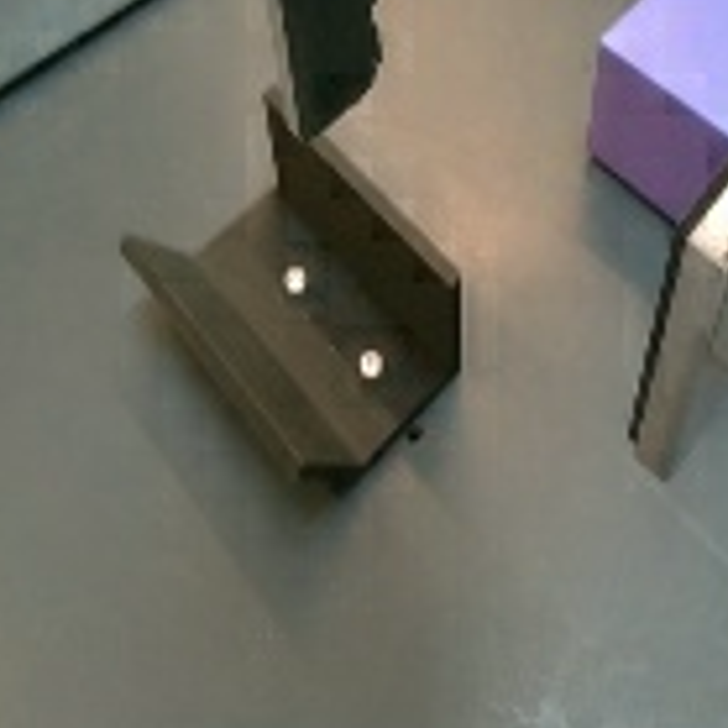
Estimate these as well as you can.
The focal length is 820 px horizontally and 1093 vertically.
Tell me which of the point at (709, 667) and the point at (547, 405) sits nearer to the lens.
Answer: the point at (709, 667)
camera to the dark fixture @ (301, 327) distance pls
Answer: 14.5 in
In this picture, how far from the camera is the point at (374, 599)?
Answer: 12.4 in
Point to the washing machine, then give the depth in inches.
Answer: no washing machine in this image
